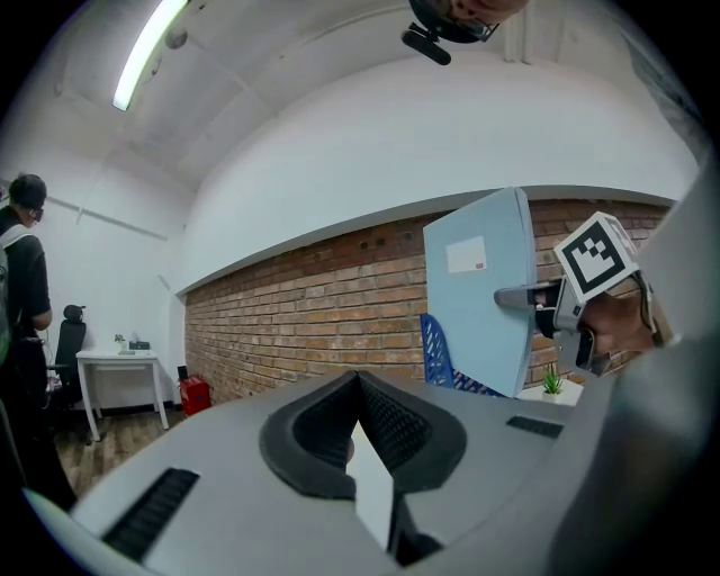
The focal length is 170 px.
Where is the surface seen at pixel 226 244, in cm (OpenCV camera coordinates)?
(-90.0, -30.0, 96.9)

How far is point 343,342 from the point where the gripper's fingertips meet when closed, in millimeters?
615

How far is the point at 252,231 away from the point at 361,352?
2.882 ft

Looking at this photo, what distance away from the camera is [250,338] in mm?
935

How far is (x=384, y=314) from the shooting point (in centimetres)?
65.0

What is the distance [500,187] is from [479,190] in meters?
0.07

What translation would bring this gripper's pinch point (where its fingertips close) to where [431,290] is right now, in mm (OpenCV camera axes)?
(137, -49, 213)

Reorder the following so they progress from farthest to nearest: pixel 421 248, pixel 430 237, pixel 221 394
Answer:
pixel 221 394, pixel 421 248, pixel 430 237

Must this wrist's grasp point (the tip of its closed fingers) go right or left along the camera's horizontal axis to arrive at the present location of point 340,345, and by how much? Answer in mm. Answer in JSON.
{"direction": "left", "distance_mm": 87}

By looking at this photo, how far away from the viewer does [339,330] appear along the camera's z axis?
2.335 feet

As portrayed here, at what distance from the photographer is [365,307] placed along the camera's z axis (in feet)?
2.24

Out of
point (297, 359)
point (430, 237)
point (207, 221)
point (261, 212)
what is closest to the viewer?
point (430, 237)

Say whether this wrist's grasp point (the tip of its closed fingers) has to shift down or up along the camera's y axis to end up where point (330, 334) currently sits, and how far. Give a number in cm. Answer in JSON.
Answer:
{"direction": "down", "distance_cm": 14.9}

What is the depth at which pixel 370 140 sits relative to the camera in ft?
2.11

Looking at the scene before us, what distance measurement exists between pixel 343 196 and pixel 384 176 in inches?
7.08

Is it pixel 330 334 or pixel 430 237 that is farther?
pixel 330 334

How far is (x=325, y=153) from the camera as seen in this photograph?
2.414ft

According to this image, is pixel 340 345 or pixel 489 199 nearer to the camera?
pixel 489 199

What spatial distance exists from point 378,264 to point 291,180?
66.8 centimetres

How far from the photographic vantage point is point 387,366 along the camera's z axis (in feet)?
2.01

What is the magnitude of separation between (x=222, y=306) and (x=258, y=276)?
0.51 meters

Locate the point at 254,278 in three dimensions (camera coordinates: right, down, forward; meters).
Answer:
(-0.669, -0.065, 0.994)

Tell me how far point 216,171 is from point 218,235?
54.77 inches

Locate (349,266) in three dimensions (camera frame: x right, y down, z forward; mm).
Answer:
(-42, -99, 741)

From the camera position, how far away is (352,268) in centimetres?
73.3

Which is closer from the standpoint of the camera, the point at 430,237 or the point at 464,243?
the point at 464,243

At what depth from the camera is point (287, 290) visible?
86.2 centimetres
